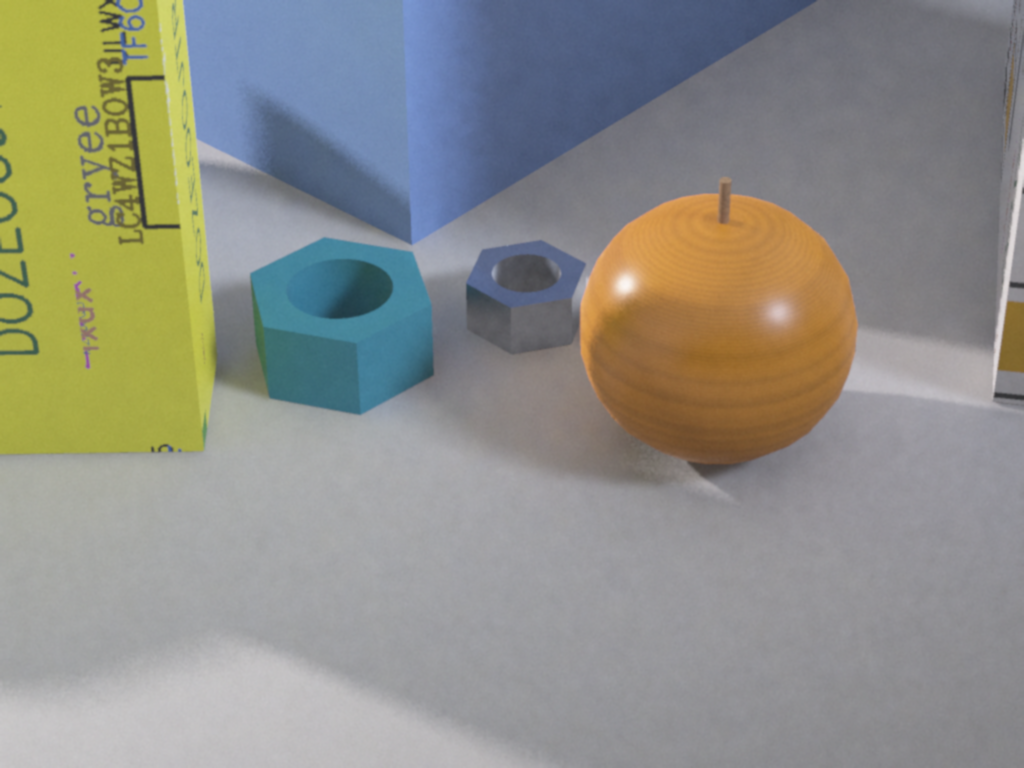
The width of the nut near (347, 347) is 4 centimeters.
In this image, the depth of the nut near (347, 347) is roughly 54 centimeters.
